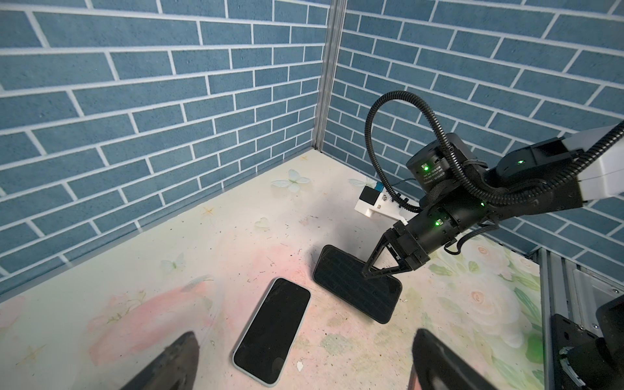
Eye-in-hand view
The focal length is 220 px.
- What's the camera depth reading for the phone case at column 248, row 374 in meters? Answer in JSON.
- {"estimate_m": 0.305}
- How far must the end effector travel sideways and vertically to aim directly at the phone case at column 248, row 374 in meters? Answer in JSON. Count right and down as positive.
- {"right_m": -0.075, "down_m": 0.237}
